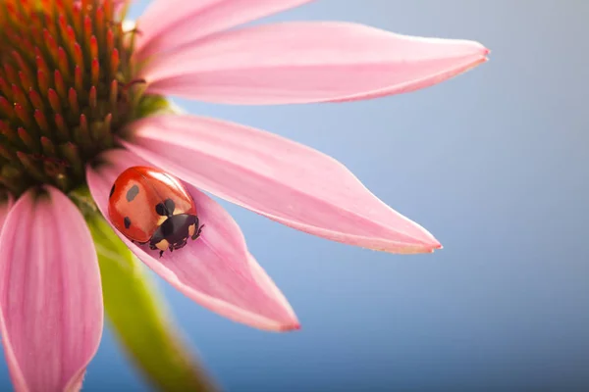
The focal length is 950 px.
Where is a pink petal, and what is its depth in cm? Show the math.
Pixel: (307, 64)
Endpoints: (145, 73), (487, 52)
Span in the image = √((487 − 145)² + (73 − 52)²) = 343 px
Real span ≈ 2.8 cm
Distance from the camera = focal length × real span ÷ span in the image = 950 × 2.8 ÷ 343 = 7.8 cm
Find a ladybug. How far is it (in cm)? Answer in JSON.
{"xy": [153, 209], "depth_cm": 6.9}
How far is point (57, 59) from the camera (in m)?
0.083
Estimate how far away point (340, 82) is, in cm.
7.5
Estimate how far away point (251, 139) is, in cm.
7.6
